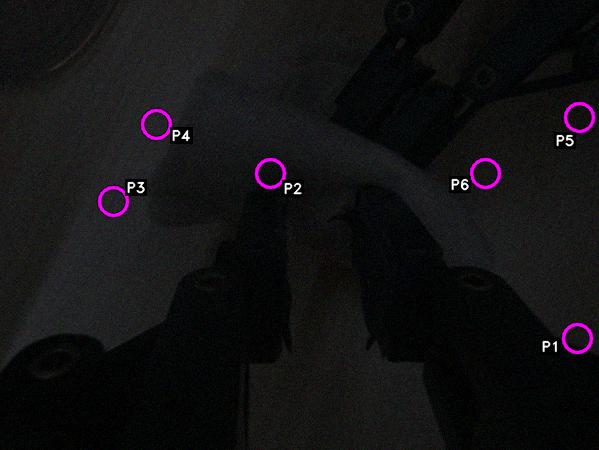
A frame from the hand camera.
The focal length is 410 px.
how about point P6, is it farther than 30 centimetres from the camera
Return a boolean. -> false
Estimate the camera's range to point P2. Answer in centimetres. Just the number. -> 8.5
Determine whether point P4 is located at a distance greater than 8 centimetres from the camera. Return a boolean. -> true
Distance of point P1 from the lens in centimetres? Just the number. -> 13.4
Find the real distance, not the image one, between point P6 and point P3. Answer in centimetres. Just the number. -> 13.2
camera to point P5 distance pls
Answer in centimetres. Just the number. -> 15.3
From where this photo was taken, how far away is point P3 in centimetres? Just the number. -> 14.0
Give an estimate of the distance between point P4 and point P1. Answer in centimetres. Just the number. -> 16.2
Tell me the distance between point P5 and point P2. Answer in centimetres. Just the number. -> 13.3
